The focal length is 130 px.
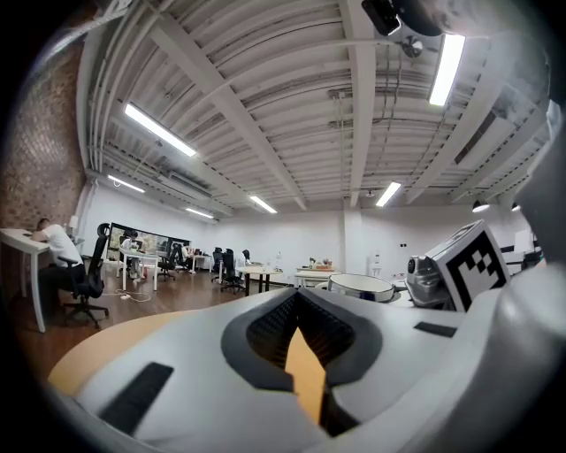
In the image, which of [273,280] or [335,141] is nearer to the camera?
[335,141]

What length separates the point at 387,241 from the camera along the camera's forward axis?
3.407m

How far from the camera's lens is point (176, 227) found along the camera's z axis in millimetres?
3984

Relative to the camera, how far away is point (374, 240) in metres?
3.532

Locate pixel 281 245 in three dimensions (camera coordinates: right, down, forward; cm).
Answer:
(-23.8, 67.5, 430.3)

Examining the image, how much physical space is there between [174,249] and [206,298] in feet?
6.681

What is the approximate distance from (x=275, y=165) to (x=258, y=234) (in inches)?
111.03

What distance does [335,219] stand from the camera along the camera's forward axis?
13.223 ft

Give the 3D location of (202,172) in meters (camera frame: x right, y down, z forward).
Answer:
(-1.889, -1.142, 2.524)

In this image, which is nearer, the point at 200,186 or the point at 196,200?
the point at 200,186

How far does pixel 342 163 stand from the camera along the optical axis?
2.417 metres

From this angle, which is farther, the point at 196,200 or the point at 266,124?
the point at 196,200

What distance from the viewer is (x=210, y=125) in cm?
161.9

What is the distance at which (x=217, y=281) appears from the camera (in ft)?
11.445

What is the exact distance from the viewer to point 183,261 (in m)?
3.822

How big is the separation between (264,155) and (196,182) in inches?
99.69

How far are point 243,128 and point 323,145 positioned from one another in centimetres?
132.8
